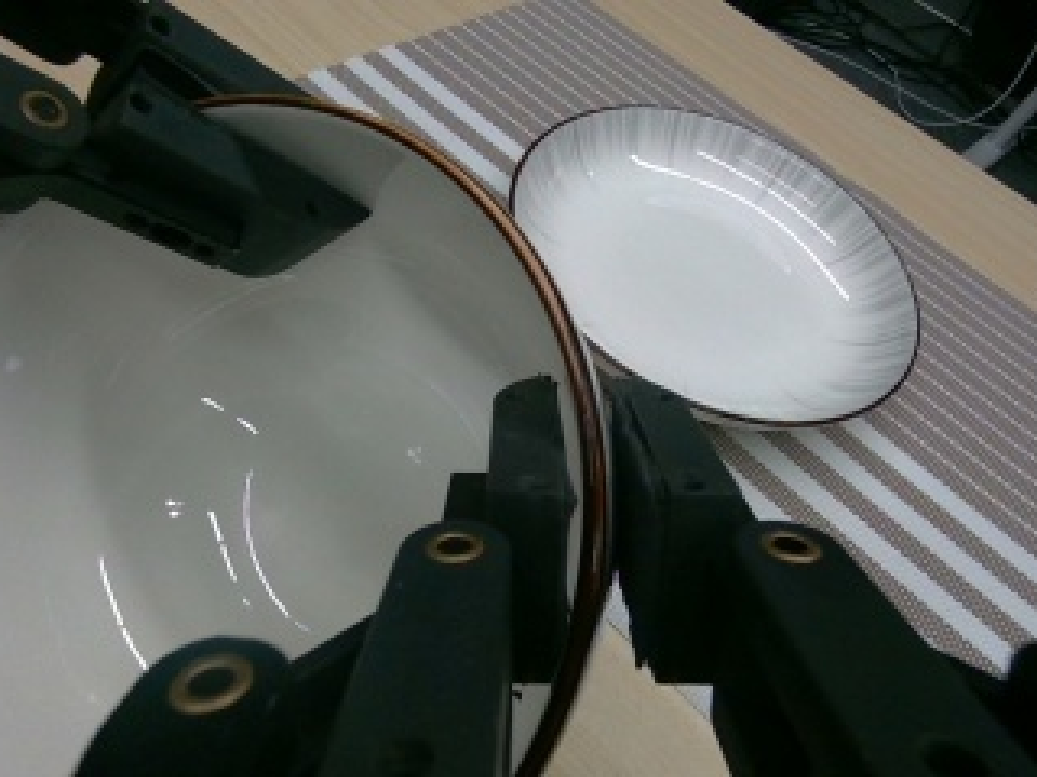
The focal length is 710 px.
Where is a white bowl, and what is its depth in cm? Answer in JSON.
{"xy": [170, 435], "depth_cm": 14.1}
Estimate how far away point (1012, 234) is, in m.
0.41
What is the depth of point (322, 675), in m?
0.06
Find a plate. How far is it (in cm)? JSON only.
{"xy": [724, 267], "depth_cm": 32.7}
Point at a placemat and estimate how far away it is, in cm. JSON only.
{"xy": [1009, 490], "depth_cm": 29.8}
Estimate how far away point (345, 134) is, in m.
0.09
